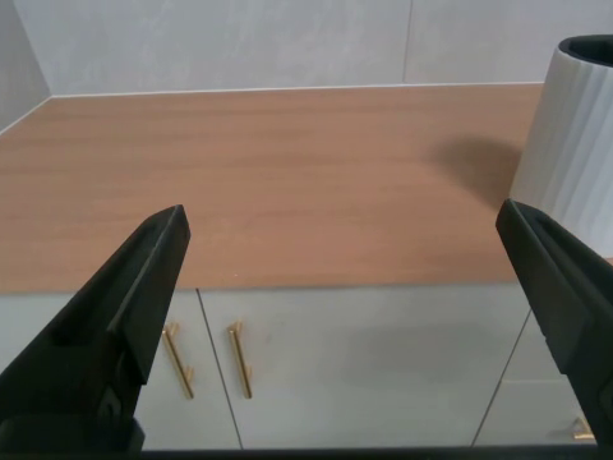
How much extra depth does pixel column 376, row 354 have over pixel column 600, row 42 in mm?
Pixel column 376, row 354 sits 117 millimetres further back.
How much extra depth does pixel column 267, row 180 have over pixel column 588, row 192 in mm?
Pixel column 267, row 180 sits 188 millimetres further back.
Is the camera closer to pixel column 452, row 26 than to pixel column 556, row 134? Reply YES or NO.
NO
what is distance of pixel column 462, row 157 to the camera
In mm, please.
656 millimetres, roughly.
Estimate the real-world distance between pixel column 452, row 26 and pixel column 267, row 180. In mm, please.
The distance is about 566 millimetres.
